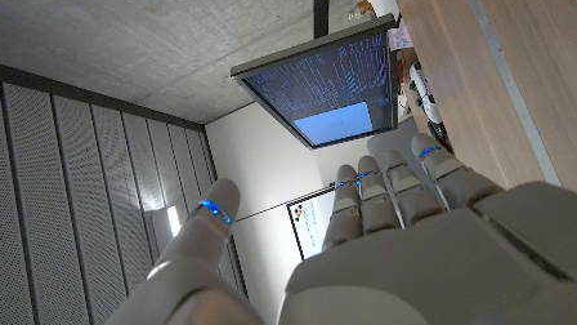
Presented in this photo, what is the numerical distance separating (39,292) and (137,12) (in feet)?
3.690

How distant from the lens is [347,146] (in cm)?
225.4

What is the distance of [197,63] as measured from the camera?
70.54 inches

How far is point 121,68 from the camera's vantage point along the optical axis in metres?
1.644

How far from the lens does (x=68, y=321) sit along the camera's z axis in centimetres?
127.1

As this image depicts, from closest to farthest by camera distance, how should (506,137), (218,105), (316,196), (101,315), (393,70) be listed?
1. (506,137)
2. (393,70)
3. (101,315)
4. (316,196)
5. (218,105)

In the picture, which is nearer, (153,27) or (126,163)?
(153,27)

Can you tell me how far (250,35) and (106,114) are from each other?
3.160ft

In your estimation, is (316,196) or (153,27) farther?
(316,196)

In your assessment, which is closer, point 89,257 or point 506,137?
point 506,137

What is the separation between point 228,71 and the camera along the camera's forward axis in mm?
1966

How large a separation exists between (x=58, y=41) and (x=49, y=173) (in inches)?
21.45

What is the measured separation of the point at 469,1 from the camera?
10.15 inches

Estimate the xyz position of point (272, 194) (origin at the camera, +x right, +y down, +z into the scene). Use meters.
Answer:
(-0.120, 0.240, 2.407)

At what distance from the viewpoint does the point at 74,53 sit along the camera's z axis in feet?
4.733

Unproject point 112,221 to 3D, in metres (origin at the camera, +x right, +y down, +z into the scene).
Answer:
(-0.919, 0.284, 1.603)

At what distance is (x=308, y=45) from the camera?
598 mm

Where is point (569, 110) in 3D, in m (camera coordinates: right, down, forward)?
(0.189, -0.032, 0.175)

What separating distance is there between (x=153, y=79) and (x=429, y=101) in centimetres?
165.4

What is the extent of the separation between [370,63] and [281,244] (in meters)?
1.883

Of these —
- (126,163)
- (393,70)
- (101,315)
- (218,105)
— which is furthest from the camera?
(218,105)

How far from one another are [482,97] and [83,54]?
5.658 ft

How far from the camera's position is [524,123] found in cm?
23.2
